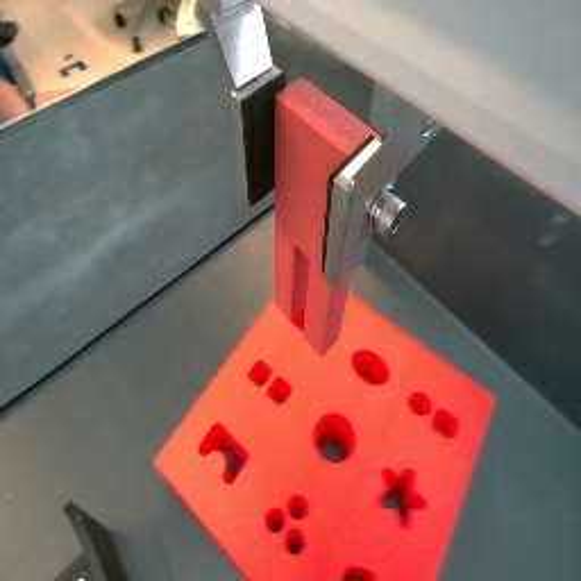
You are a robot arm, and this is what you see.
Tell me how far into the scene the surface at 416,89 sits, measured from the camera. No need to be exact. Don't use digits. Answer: seven centimetres
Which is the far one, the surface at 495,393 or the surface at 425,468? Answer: the surface at 495,393
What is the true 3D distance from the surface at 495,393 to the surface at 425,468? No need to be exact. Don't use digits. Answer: fourteen centimetres
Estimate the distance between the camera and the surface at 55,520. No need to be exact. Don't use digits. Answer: thirty-four centimetres
